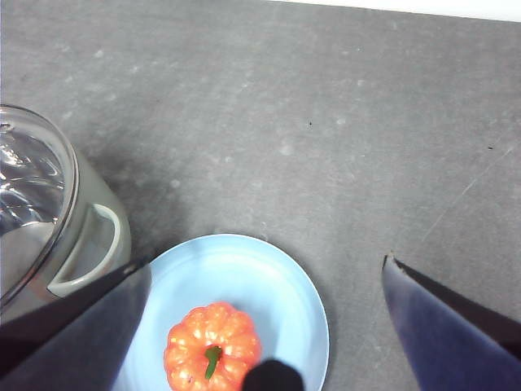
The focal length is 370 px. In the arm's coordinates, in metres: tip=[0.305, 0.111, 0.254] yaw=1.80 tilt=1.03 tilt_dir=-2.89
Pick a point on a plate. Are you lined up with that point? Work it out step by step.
Plate: at (245, 269)
Where the gripper would land if it went straight down: (270, 385)
Error right in the picture ~ -0.026 m
Error up in the picture ~ 0.107 m
Picture right, in the arm's axes = (cos(yaw), sin(yaw)) = (cos(1.80), sin(1.80)) = (-0.227, 0.974)
Picture up, in the arm's axes = (-sin(yaw), cos(yaw)) = (-0.974, -0.227)
Move = error right * picture right + error up * picture up = -0.026 * (-0.227, 0.974) + 0.107 * (-0.974, -0.227) = (-0.098, -0.050) m
Target = tip + move = (0.305, 0.111) + (-0.098, -0.050) = (0.207, 0.061) m
Distance to move = sqrt((-0.098)**2 + (-0.050)**2) = 0.110 m
Lined up (within 0.02 m)? 0.110 >= 0.02, so no
